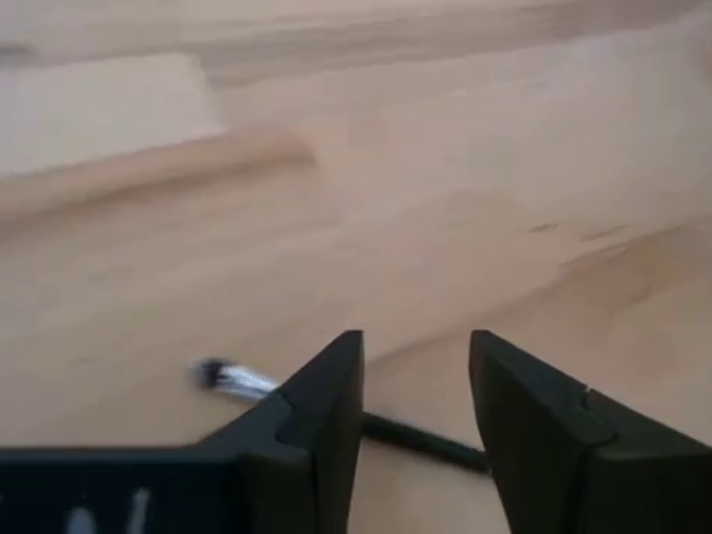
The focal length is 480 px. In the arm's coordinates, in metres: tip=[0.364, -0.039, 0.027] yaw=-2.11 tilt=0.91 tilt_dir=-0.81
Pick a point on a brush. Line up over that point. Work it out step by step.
Brush: at (407, 436)
Going straight down, the gripper lands at: (371, 393)
Error right in the picture ~ 0.009 m
Error up in the picture ~ -0.012 m
Picture right, in the arm's axes = (cos(yaw), sin(yaw)) = (cos(-2.11), sin(-2.11)) = (-0.513, -0.858)
Picture up, in the arm's axes = (-sin(yaw), cos(yaw)) = (0.858, -0.513)
Move = error right * picture right + error up * picture up = 0.009 * (-0.513, -0.858) + (-0.012) * (0.858, -0.513) = (-0.015, -0.002) m
New position = tip + move = (0.364, -0.039) + (-0.015, -0.002) = (0.349, -0.041) m
Length of the move = sqrt((-0.015)**2 + (-0.002)**2) = 0.015 m
Lined up to begin with (within 0.02 m)? 0.015 < 0.02, so yes
